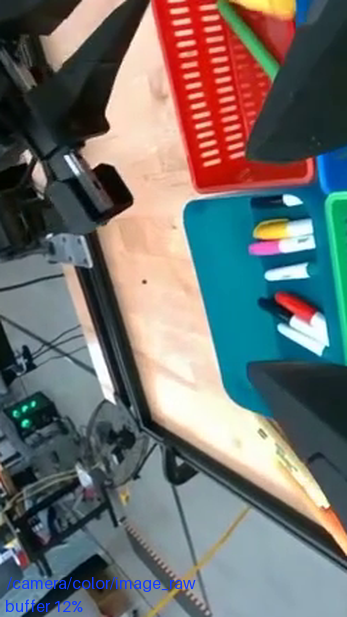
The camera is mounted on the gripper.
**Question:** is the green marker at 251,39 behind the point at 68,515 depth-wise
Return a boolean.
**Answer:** false

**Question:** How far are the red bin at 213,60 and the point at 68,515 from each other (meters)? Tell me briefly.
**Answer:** About 4.51 meters apart.

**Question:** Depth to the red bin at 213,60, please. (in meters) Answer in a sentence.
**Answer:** I'd estimate 0.33 meters.

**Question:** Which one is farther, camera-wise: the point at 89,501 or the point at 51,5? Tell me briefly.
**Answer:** Probably the point at 89,501.

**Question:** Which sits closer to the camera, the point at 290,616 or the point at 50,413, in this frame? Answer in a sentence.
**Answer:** Pretty sure it's the point at 290,616.

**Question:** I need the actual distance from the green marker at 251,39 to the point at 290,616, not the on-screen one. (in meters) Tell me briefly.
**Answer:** About 2.95 meters, straight-line.

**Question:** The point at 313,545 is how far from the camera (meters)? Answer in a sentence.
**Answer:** The camera is 0.49 meters from the point at 313,545.

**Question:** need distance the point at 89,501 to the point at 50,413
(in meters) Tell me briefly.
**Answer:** About 0.94 meters, straight-line.

